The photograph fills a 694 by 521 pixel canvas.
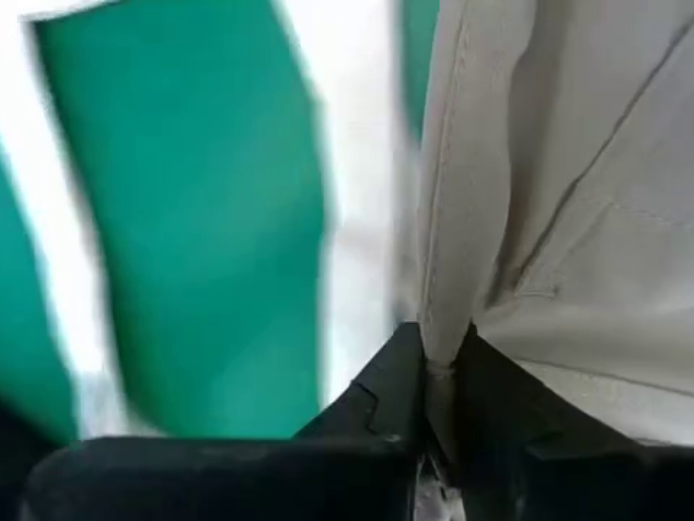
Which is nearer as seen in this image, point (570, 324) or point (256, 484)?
point (256, 484)

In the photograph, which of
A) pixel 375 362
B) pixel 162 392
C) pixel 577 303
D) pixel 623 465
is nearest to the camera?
pixel 623 465

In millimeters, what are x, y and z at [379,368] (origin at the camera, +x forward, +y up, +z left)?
(80, -19, -6)

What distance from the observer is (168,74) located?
0.159 meters

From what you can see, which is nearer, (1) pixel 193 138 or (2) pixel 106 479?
(2) pixel 106 479

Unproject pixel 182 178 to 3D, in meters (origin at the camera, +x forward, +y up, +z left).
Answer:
(0.172, 0.029, 0.059)

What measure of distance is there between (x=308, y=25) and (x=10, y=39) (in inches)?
4.17

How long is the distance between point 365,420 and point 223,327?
0.139 m

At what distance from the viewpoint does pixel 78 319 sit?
0.683 ft

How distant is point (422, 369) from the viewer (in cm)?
8.3

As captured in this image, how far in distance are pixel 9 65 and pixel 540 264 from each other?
0.195m

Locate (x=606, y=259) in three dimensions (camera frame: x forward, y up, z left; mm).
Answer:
(145, 0, -83)

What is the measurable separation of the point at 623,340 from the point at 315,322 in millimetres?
109

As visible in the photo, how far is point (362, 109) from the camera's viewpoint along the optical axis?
0.149 m

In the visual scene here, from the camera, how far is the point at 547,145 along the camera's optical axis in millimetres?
137

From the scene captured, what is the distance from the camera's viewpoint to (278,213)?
0.167 metres

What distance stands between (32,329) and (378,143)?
0.180m

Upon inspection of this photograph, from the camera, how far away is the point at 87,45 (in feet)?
0.531

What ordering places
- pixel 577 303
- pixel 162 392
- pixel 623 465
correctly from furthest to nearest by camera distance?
pixel 162 392 > pixel 577 303 > pixel 623 465

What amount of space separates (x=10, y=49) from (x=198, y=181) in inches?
3.04

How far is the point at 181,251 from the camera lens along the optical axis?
18.3 centimetres

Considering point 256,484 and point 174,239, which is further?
point 174,239

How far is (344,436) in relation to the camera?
0.192 ft
